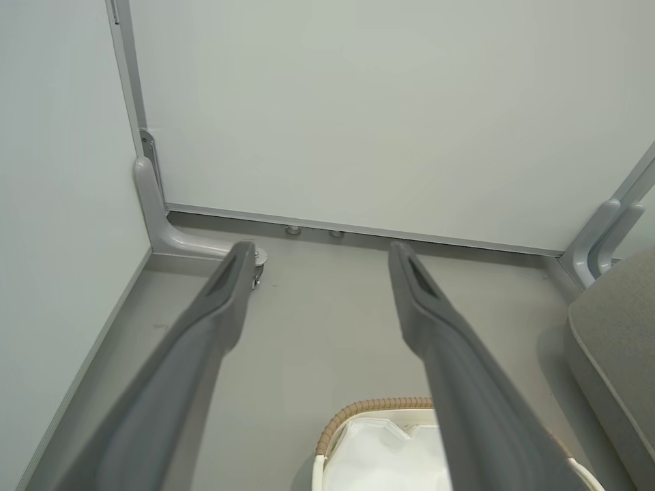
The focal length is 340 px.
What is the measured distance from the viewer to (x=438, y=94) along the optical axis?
1.816 ft

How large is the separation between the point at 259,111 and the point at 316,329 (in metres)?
0.403

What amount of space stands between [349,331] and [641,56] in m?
0.674

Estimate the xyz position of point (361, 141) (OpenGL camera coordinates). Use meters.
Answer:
(0.063, 0.192, -0.604)

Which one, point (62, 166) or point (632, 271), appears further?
point (632, 271)

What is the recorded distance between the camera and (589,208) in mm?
725

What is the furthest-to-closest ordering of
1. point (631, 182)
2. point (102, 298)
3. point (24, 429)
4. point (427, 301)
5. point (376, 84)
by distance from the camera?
point (631, 182) → point (376, 84) → point (102, 298) → point (24, 429) → point (427, 301)

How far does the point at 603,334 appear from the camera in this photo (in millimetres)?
517

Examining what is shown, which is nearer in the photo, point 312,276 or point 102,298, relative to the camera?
point 102,298

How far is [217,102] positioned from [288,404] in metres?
0.505

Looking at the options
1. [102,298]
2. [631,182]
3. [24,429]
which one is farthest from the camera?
[631,182]

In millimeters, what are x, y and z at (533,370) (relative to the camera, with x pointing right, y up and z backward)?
(385, -234, -633)

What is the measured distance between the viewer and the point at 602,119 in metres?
0.593

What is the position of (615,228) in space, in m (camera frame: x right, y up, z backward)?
(0.651, 0.038, -0.754)

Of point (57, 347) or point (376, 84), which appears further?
point (376, 84)

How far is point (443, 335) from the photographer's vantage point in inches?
2.87

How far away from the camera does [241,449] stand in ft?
1.484

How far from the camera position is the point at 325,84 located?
1.751 ft

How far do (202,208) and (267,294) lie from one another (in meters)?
0.231

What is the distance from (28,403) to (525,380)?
2.400 feet

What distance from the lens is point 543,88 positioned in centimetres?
55.3

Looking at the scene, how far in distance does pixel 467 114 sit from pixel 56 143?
1.959ft

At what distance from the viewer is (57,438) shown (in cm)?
41.4
